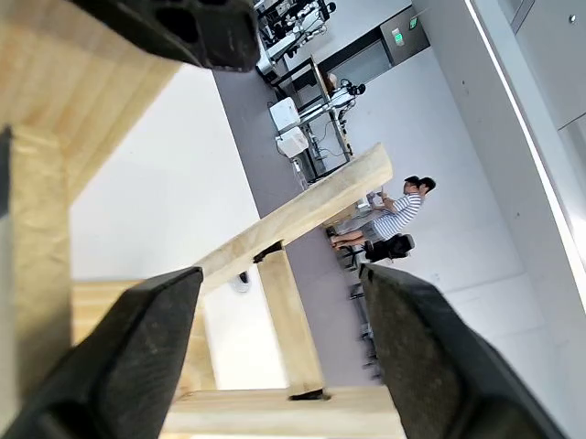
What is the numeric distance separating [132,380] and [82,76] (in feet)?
0.281

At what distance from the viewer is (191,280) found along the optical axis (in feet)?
0.299

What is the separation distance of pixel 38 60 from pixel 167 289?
0.071 metres

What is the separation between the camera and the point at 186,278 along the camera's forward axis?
8.7 cm

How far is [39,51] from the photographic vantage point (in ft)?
0.236

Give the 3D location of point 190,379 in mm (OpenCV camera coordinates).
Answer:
(-94, 131, 262)

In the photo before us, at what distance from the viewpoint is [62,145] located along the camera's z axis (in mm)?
96

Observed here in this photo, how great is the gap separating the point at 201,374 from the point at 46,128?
25.1 cm

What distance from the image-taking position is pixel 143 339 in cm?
6.2

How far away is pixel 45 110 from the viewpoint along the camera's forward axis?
8.6cm

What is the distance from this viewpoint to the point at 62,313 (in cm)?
7.7

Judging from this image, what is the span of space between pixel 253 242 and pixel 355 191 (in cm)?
7.4

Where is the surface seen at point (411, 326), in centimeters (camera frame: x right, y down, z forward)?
(2.9, 2.0, 6.6)

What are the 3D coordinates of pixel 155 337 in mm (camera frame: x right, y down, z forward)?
(-33, 24, 67)

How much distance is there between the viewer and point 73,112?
0.295 ft

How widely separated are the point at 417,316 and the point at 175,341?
0.064 metres

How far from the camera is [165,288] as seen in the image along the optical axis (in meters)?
0.073

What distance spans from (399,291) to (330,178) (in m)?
0.103
